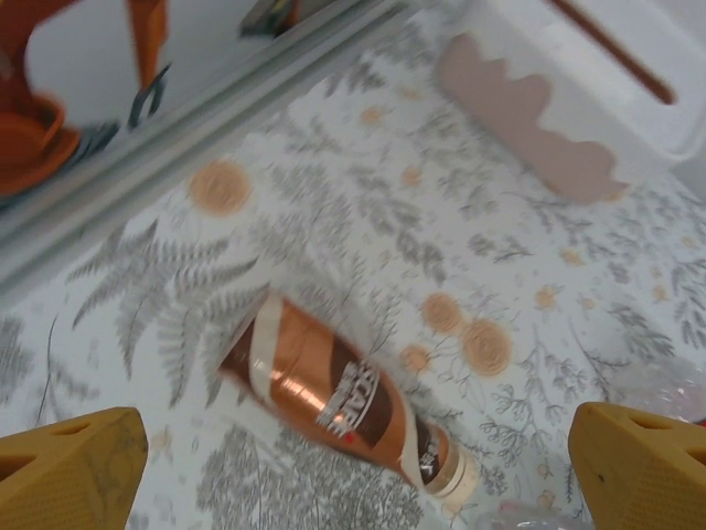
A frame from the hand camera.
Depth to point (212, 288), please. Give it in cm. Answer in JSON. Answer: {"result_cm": 27.3}
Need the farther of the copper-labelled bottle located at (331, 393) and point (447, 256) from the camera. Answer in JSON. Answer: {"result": "point (447, 256)"}
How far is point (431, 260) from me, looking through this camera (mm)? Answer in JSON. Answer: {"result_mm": 319}
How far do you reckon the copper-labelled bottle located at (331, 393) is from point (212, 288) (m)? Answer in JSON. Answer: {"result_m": 0.108}
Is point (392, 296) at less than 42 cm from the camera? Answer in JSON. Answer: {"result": true}
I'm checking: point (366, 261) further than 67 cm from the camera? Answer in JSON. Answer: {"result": false}
